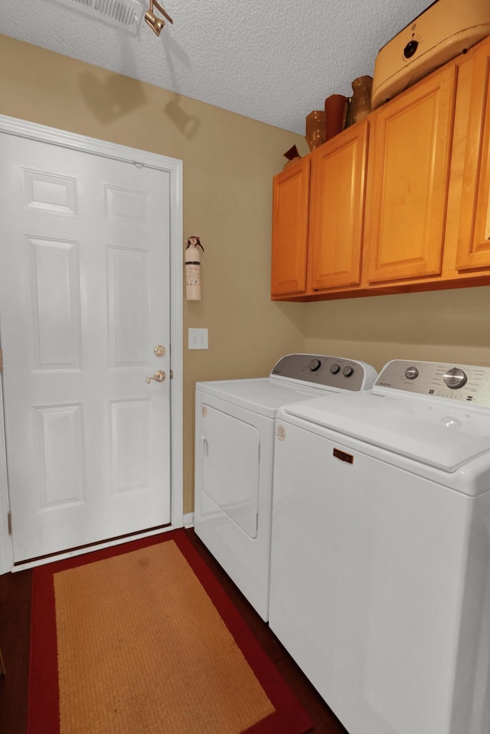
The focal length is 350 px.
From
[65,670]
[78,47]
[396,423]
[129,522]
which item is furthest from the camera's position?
[129,522]

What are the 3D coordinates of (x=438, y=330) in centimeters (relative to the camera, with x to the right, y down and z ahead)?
(90, -17, 162)

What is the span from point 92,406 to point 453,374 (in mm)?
1698

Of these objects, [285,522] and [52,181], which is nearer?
[285,522]

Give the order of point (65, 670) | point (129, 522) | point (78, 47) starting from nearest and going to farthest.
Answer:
point (65, 670) < point (78, 47) < point (129, 522)

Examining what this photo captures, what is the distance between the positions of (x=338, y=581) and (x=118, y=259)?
173 centimetres

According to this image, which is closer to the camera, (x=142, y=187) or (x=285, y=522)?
(x=285, y=522)

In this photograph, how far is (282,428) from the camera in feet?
4.12

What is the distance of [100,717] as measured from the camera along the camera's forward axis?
1.10 m

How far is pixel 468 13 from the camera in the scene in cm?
112

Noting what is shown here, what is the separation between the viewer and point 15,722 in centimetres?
108

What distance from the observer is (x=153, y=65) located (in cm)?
166

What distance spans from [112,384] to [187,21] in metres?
1.64

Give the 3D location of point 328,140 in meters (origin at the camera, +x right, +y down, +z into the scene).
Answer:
(0.42, -1.13, 1.73)

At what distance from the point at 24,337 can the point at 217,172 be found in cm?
138

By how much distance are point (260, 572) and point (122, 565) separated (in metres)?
0.82

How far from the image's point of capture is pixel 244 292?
2191 mm

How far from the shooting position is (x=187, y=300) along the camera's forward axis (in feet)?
6.58

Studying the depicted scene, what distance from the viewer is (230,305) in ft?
7.06

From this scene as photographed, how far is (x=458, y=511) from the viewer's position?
28.5 inches

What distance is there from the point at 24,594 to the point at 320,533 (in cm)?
144

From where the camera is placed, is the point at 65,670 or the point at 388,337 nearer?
the point at 65,670

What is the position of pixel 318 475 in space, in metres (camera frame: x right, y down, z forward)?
(0.23, 0.34, 1.08)
